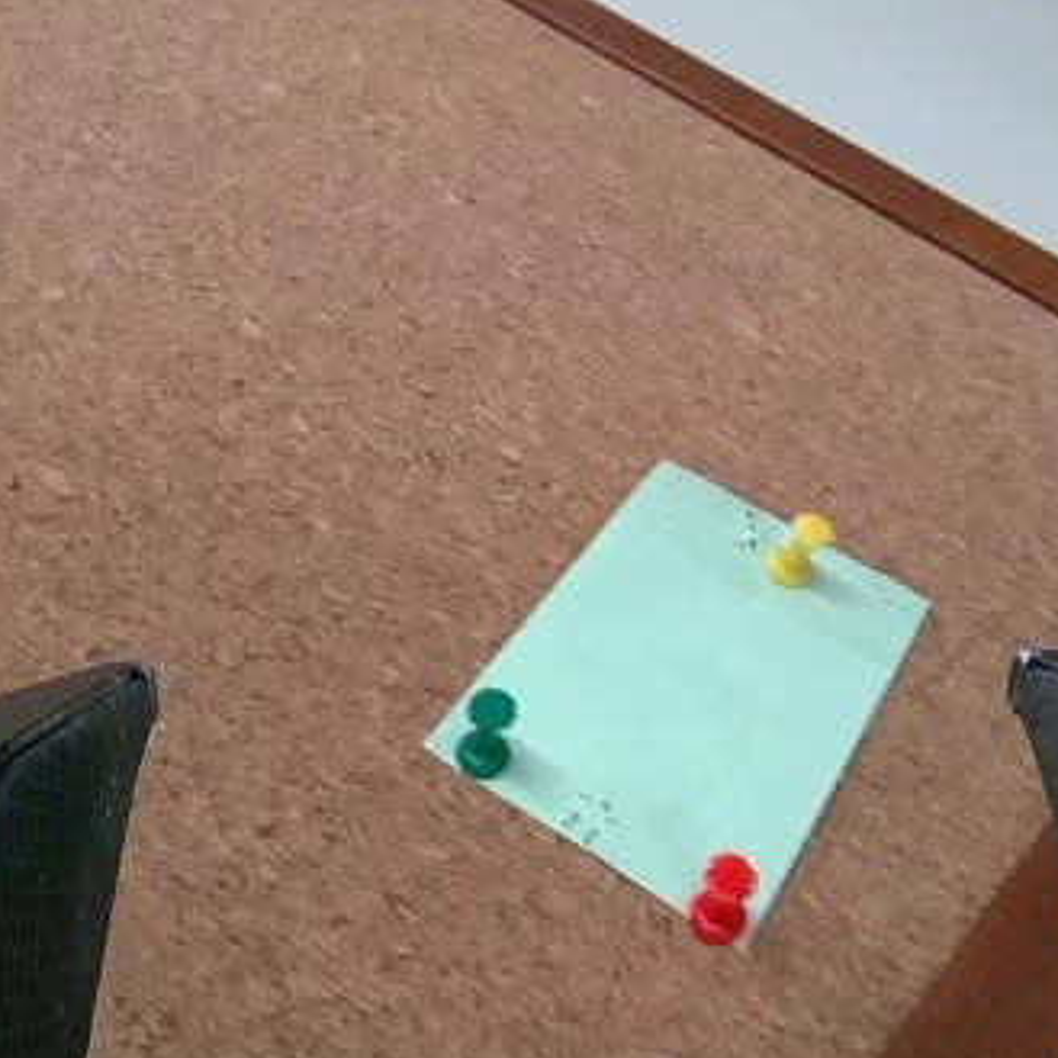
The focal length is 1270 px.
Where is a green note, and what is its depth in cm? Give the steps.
Pixel: (686, 696)
Edge pixels: (550, 589), (838, 783)
Span in the image = √((838 - 550)² + (783 - 589)²) = 347 px
True span ≈ 5.1 cm
Distance = focal length · true span / span in the image = 1270 · 5.1 / 347 = 18.7 cm
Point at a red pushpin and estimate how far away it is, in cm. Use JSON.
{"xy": [721, 908], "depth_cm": 15.9}
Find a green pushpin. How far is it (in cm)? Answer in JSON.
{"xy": [483, 734], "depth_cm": 17.1}
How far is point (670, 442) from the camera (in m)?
0.222
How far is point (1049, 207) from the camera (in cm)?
31.6
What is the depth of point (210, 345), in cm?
22.1
